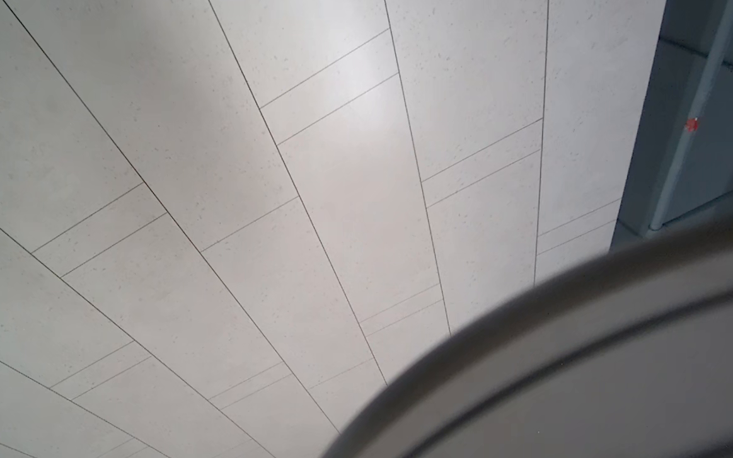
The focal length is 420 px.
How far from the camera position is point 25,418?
0.446 metres

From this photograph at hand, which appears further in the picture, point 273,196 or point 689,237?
point 273,196

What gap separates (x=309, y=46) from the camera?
14.14 inches

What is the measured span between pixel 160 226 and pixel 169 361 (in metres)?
0.205

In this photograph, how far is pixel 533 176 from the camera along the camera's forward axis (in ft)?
1.824

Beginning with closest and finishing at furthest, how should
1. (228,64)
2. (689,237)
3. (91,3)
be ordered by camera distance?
(689,237) < (91,3) < (228,64)

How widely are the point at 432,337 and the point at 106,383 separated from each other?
486mm

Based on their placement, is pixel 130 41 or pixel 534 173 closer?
pixel 130 41

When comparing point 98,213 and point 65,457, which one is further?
point 65,457

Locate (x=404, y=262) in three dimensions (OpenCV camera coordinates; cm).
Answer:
(4.3, 4.3, 56.2)

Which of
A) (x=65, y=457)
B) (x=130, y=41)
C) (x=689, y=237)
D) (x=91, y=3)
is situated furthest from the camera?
(x=65, y=457)

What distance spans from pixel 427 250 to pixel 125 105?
1.253 feet

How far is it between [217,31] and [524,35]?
0.274 meters

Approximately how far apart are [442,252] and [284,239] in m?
0.217

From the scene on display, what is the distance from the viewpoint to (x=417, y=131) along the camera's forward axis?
1.484 ft

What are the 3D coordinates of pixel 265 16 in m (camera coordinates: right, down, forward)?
(-0.080, -0.150, 0.332)

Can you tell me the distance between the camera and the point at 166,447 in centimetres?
60.5

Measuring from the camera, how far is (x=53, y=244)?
0.344 metres

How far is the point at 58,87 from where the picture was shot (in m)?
0.286

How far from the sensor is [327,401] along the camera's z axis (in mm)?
701

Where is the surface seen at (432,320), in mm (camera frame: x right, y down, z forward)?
(92, 132, 664)

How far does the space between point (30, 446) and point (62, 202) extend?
1.297 ft

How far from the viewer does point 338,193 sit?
455mm
